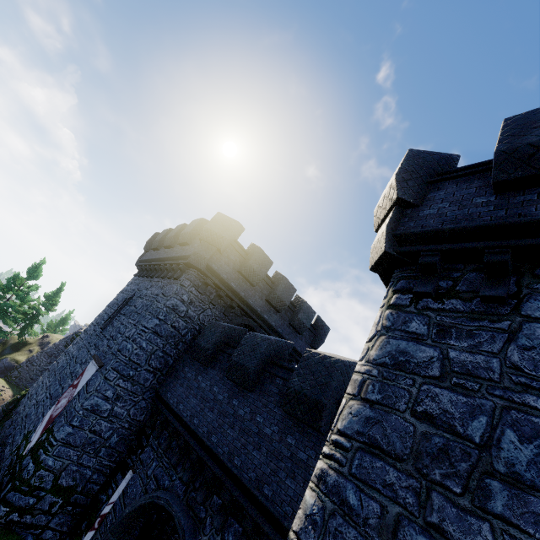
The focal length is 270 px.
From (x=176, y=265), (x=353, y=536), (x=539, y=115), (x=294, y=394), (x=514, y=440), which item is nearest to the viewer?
(x=514, y=440)

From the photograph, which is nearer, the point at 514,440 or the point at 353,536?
the point at 514,440

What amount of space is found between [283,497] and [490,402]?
514 centimetres

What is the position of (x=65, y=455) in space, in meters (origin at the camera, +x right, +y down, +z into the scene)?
(-7.75, 7.01, 10.23)

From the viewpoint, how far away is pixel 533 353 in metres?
3.53

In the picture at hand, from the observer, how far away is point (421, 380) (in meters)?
4.09

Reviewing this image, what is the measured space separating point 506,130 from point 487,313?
12.2 ft

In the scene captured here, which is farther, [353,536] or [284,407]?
[284,407]

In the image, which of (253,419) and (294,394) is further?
(253,419)

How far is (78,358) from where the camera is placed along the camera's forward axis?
15.0 metres

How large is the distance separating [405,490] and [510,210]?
4634 millimetres

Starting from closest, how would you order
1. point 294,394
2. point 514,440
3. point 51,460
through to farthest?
1. point 514,440
2. point 294,394
3. point 51,460

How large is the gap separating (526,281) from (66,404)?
15.5 metres

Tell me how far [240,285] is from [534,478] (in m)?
12.8

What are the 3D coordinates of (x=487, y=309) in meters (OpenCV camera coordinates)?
(3.39, 0.61, 4.21)

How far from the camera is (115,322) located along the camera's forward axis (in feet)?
50.6

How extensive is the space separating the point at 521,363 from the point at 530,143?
12.4ft

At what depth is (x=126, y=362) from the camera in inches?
457

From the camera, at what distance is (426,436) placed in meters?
3.60

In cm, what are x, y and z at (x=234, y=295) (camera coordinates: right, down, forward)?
(-190, 140, 1469)

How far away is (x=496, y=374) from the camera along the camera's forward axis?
11.8 feet

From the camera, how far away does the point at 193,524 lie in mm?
7582

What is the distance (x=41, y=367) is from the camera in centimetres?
3123
